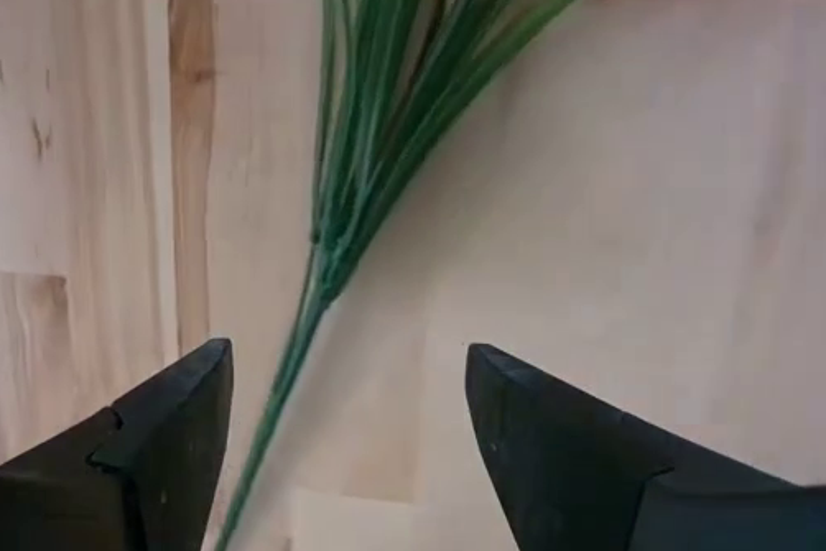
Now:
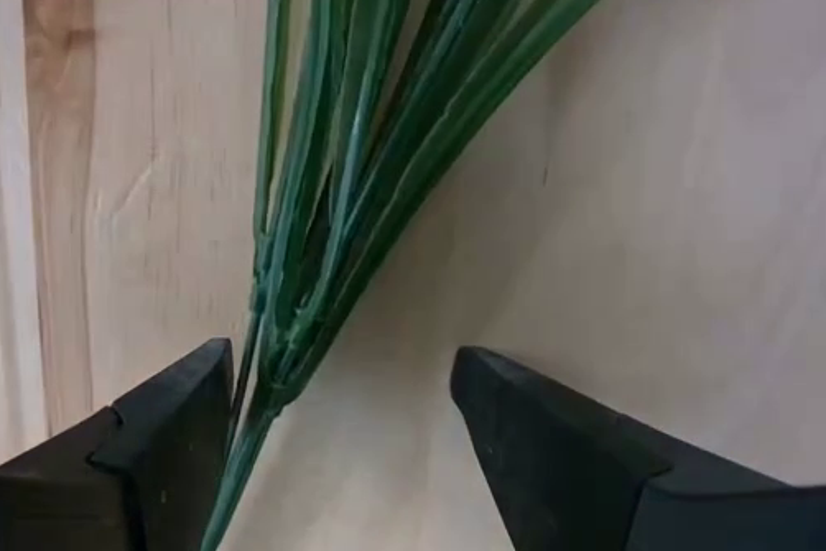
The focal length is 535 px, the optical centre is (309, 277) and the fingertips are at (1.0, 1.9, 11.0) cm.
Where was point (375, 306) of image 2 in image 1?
[389, 240]
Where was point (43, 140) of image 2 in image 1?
[180, 138]
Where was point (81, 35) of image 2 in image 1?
[206, 74]
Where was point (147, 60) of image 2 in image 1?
[245, 95]
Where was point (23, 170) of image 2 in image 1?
[167, 157]
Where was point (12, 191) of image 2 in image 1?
[162, 170]
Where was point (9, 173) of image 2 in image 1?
[157, 160]
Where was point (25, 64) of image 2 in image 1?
[172, 95]
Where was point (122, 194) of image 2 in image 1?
[229, 172]
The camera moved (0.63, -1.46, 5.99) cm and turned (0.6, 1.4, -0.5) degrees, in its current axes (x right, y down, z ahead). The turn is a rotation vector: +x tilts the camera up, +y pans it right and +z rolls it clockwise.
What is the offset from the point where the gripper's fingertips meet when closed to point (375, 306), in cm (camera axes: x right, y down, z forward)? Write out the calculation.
In image 1: (389, 240)
Lens distortion: small
With the camera's turn undone = (389, 240) rotated by (-0.6, -1.4, 0.5) degrees = (376, 246)
Parallax in y = 246 - 306 = -60 px
Pixels from centre = 246 - 277 = -31 px
Depth = (focal length × move down - pixels from centre × move ahead) / parallax = (535 × (-1.46) - (-31) × 5.99) / (-60) = (-781.1 - (-185.69)) / (-60) = -595.41 / (-60) = 9.9 cm
Right of the camera = (x - centre x) × depth / focal length = (375 - 309) × 9.9 / 535 = 1.2 cm
Down from the camera = (y - centre y) × depth / focal length = (306 - 277) × 9.9 / 535 = 0.5 cm
From the fingertips = (right, down, depth) - fingertips = (1.2, 0.5, 9.9) - (1.0, 1.9, 11.0) = (0.2, -1.4, -1.1) cm
Between the fingers? maybe
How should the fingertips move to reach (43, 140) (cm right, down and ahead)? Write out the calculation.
In image 1: (180, 138)
Lens distortion: small
With the camera's turn undone = (180, 138) rotated by (-0.6, -1.4, 0.5) degrees = (168, 142)
Parallax in x = 168 - 43 = 125 px
Pixels from centre = 168 - 309 = -141 px
Depth = (focal length × move right - pixels from centre × move ahead) / parallax = (535 × 0.63 - (-141) × 5.99) / 125 = (337.05 - (-844.59)) / 125 = 1181.64 / 125 = 9.5 cm
Right of the camera = (x - centre x) × depth / focal length = (43 - 309) × 9.5 / 535 = -4.7 cm
Down from the camera = (y - centre y) × depth / focal length = (140 - 277) × 9.5 / 535 = -2.4 cm
From the fingertips = (right, down, depth) - fingertips = (-4.7, -2.4, 9.5) - (1.0, 1.9, 11.0) = (-5.7, -4.3, -1.5) cm
Between the fingers? no
